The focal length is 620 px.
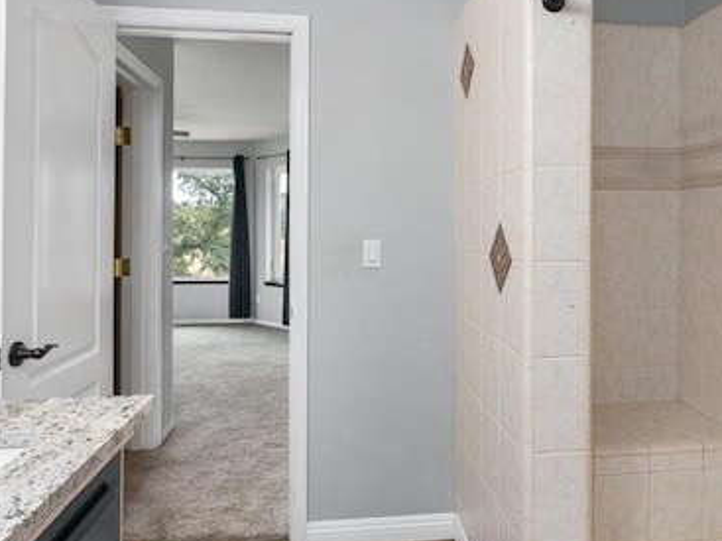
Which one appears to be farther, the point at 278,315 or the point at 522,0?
the point at 278,315

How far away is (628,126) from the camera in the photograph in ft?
8.10

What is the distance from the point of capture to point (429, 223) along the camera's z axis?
8.15ft

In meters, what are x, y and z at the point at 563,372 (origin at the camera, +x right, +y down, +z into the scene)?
(0.54, 0.27, 1.59)

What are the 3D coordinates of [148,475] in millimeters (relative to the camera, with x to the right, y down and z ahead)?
(-1060, 1031, 3193)

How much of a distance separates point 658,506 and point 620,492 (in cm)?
15

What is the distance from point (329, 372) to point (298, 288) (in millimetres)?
360

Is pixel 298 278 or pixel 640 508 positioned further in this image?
pixel 298 278

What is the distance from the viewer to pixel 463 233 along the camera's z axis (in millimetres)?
2329

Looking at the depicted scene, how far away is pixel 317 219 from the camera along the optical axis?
96.4 inches

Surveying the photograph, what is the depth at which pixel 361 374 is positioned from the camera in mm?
2483

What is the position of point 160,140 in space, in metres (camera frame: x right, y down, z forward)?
(-1.12, -0.73, 3.55)

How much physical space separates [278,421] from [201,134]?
5001mm

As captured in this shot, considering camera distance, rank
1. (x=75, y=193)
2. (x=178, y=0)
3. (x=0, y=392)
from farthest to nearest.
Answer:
(x=178, y=0), (x=75, y=193), (x=0, y=392)

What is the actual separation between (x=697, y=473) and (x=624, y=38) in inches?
66.9

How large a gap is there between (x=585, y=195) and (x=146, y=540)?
2.15 m

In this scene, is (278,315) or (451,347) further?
(278,315)

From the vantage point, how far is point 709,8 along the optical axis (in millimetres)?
2333

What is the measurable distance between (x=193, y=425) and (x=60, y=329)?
233 centimetres

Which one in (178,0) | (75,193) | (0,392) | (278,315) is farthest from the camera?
(278,315)

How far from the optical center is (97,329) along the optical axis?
2.19 m

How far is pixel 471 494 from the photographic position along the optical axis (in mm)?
2237

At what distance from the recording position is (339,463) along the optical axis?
249 cm
